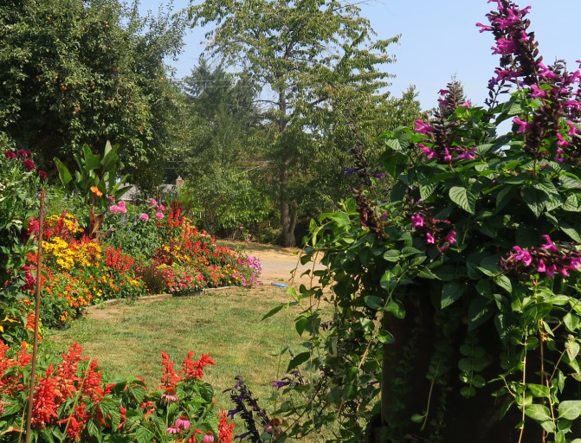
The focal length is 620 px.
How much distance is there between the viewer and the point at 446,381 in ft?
5.52

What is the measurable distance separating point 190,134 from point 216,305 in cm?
970

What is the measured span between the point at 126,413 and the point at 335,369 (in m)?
0.91

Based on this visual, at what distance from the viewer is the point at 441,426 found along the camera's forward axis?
171 cm

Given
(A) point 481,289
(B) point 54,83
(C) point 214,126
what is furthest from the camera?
(C) point 214,126

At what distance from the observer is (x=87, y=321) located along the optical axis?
6451mm

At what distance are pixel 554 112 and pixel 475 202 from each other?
285 millimetres

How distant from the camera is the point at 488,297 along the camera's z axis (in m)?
1.54

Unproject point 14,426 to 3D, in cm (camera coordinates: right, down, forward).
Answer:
(-102, 75, 225)

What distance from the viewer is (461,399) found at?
172 centimetres

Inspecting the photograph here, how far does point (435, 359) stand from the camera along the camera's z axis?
65.4 inches

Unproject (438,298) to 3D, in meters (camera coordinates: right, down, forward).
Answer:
(0.38, 0.20, 1.67)

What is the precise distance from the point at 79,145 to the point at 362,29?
12.6 metres

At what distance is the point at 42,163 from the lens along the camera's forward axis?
13.8 metres

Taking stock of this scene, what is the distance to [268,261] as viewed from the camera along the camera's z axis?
1610 cm

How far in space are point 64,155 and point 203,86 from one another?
69.3 ft

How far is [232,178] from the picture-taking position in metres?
20.0

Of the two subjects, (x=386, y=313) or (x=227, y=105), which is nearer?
(x=386, y=313)

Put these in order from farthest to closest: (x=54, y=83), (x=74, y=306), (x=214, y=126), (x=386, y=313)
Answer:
(x=214, y=126), (x=54, y=83), (x=74, y=306), (x=386, y=313)

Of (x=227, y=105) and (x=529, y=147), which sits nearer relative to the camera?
(x=529, y=147)

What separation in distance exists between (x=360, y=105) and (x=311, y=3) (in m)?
4.59

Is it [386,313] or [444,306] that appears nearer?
[444,306]

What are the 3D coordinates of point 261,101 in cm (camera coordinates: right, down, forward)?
(-106, -444, 2256)
